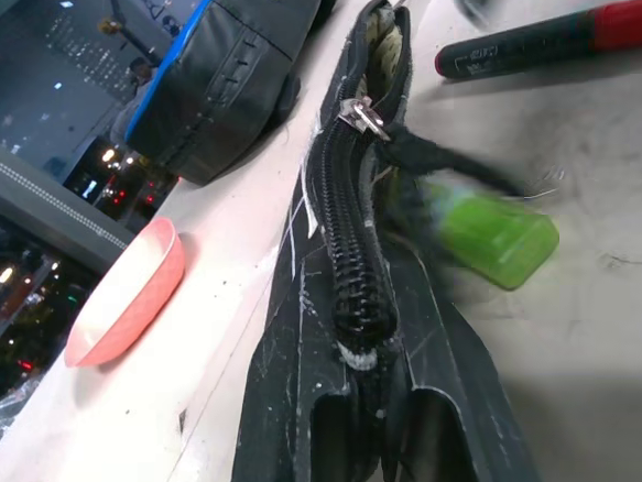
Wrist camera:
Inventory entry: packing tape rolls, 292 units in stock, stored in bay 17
Q: Is it the case that the spot at pixel (x=94, y=390) lies farther from the camera than the red marker at (x=532, y=42)?
A: Yes.
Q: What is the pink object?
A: A shallow bowl or dish
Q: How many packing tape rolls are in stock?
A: There are 292 units in stock.
Q: Along the viewing direction, how far away is the lime-green highlighter at (x=494, y=229) in millimeters? No need to be exact. Digits only.
A: 140
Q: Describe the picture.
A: A worn black zippered pouch stands partly open on a pale table among a few other items, beside a window looking out on city lights at night.
